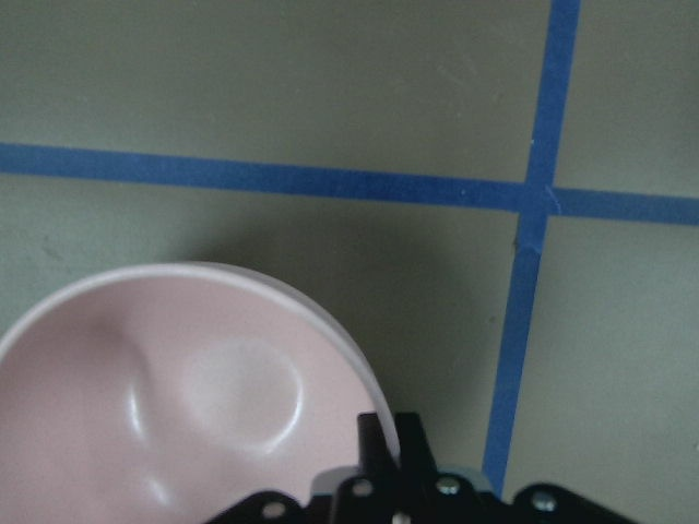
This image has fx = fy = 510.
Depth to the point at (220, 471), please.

Approximately 0.187 metres

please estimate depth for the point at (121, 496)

Approximately 0.172 metres

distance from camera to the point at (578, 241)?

Approximately 0.182 metres

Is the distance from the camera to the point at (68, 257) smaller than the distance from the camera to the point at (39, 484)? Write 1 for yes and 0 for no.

0

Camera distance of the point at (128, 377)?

Approximately 0.177 metres

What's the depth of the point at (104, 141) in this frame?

Approximately 0.170 metres

